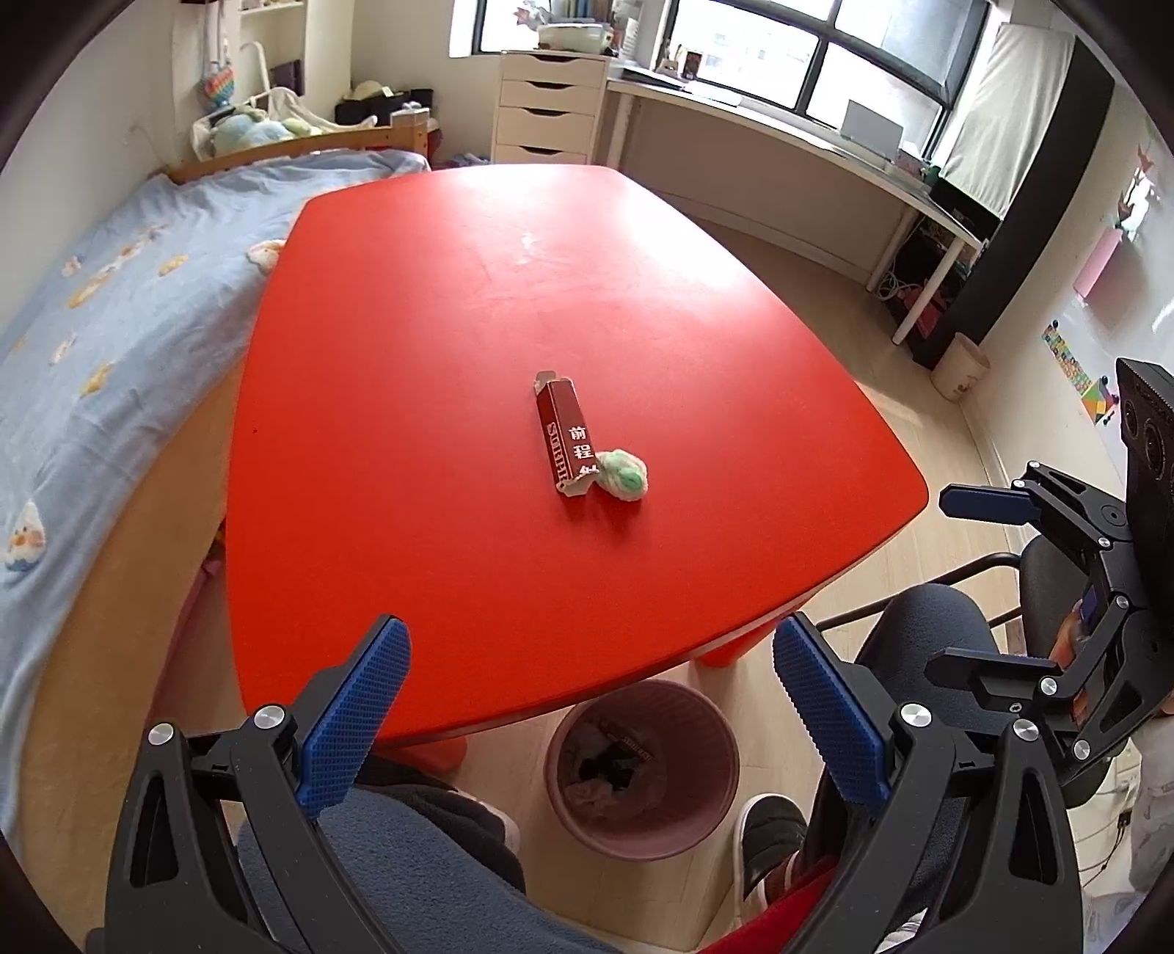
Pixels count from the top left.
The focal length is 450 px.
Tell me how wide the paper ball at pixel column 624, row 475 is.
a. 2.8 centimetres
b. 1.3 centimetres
a
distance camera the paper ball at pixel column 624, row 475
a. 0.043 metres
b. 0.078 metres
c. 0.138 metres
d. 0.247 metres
d
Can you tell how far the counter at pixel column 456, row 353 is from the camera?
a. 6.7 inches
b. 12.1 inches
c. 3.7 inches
b
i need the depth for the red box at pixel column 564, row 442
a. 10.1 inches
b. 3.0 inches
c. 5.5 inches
a
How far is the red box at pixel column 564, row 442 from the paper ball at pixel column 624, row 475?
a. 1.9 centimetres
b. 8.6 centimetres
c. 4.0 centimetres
c
